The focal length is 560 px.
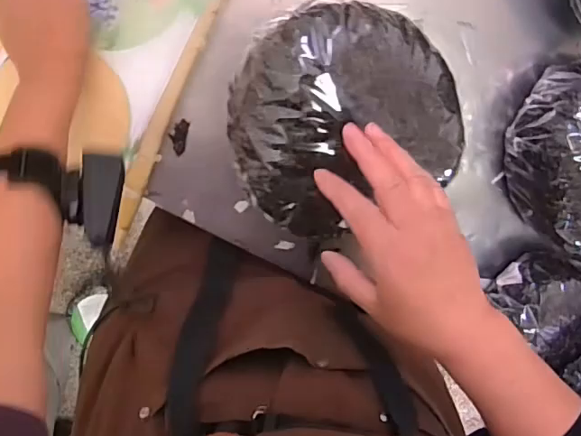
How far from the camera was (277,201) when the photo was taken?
43.1 cm

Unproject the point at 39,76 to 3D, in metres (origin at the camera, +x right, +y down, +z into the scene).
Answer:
(-0.183, -0.102, 0.368)

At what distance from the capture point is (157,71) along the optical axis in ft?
1.470

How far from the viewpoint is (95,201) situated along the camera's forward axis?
368 mm

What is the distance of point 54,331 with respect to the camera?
124.9 centimetres

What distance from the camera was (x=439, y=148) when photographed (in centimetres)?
44.3

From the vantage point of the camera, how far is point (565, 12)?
0.511 meters

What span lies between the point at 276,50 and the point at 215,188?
0.559ft

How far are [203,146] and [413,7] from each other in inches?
9.39

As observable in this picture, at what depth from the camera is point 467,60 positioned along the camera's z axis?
1.696 ft

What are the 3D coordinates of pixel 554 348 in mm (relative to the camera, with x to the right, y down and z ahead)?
(276, 139, 519)

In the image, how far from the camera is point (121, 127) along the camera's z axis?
446 millimetres

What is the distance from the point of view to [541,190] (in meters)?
0.488

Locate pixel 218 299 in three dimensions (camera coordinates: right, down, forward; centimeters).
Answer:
(-6.3, 7.3, 48.8)

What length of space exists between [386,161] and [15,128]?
0.852 feet
